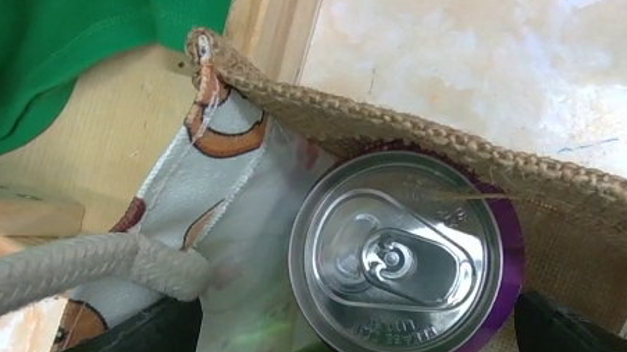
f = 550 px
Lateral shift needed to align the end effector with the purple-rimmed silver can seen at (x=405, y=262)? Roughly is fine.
Should be 0.01 metres to the right.
